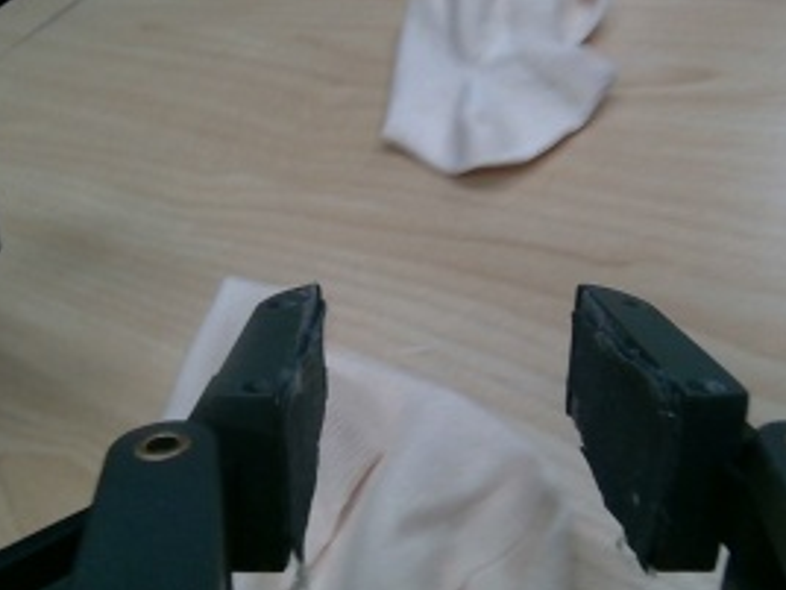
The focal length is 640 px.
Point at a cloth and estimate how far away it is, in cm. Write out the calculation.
Location: (500, 86)
Edges: (393, 68), (598, 55)
Apparent size = √((598 − 393)² + (68 − 55)²) = 205 px
Physical size ≈ 8.0 cm
Depth = focal length × physical size / apparent size = 640 × 8.0 / 205 = 25.0 cm
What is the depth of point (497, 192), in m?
0.212
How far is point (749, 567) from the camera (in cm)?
6.8
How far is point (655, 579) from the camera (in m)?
0.130
